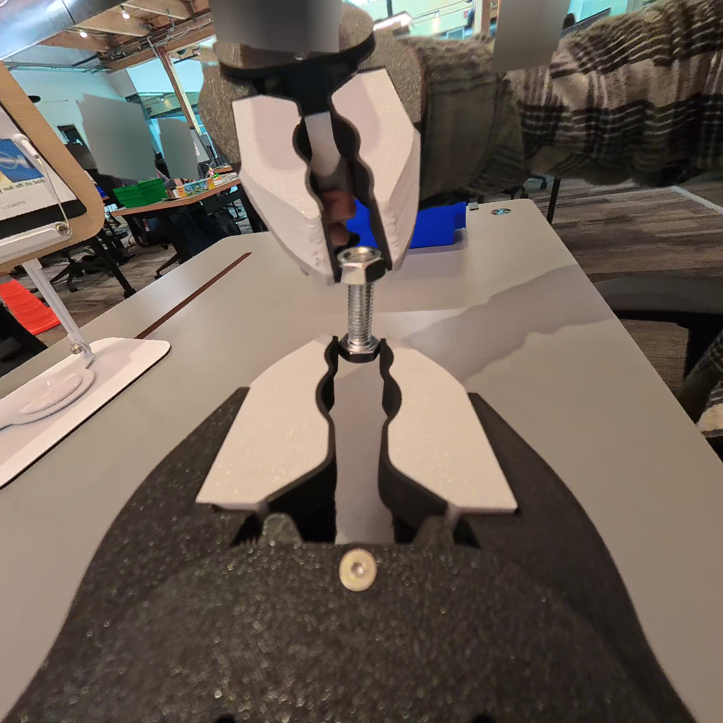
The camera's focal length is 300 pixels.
pixel (225, 212)/pixel (643, 267) farther from lens = pixel (225, 212)
pixel (466, 32)/pixel (119, 491) farther from lens = pixel (466, 32)
pixel (135, 381)/pixel (510, 398) farther from lens = pixel (135, 381)
range pixel (519, 389) to pixel (643, 267) = 2.110 meters
pixel (519, 389) z distance from camera = 0.245 meters
pixel (466, 32) ↔ pixel (510, 398) distance = 7.013 meters
distance pixel (119, 491) to pixel (225, 212) = 3.677 meters
